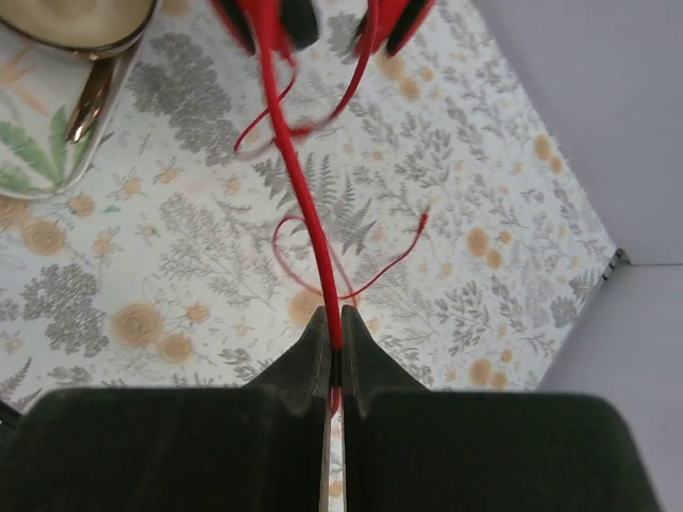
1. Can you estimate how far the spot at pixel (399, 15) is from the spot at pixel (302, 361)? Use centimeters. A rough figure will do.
25
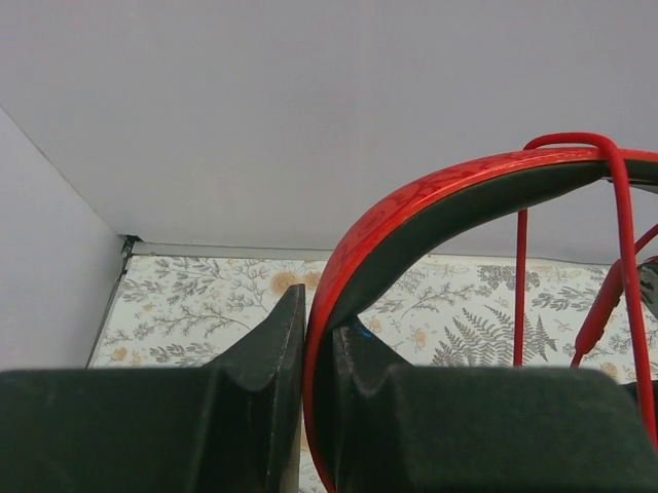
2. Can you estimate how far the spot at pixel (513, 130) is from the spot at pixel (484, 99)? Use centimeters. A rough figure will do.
5
